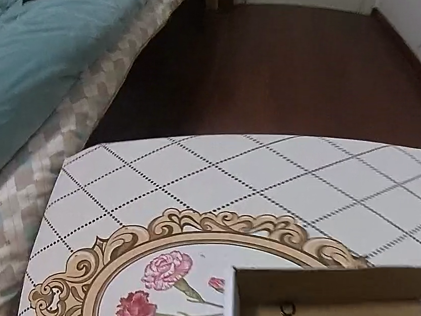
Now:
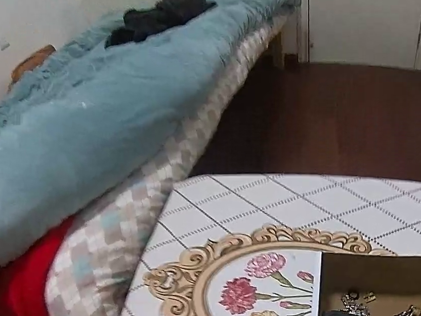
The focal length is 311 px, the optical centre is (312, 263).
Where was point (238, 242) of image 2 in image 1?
[131, 238]
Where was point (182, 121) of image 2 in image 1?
[81, 76]
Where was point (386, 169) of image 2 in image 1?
[325, 116]
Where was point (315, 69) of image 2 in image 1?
[252, 10]
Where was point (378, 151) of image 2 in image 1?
[317, 96]
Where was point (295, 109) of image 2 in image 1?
[226, 52]
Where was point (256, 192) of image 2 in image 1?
[157, 164]
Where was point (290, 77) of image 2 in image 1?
[223, 20]
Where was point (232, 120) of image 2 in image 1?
[156, 68]
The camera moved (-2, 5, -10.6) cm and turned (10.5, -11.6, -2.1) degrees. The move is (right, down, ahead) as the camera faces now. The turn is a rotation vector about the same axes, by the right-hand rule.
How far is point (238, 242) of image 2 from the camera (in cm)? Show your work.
In image 1: (131, 238)
Lens distortion: too large to triangulate
Estimated depth ≈ 40.4 cm
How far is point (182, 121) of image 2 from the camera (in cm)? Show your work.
In image 1: (81, 76)
Lens distortion: too large to triangulate
Estimated depth ≈ 56.9 cm
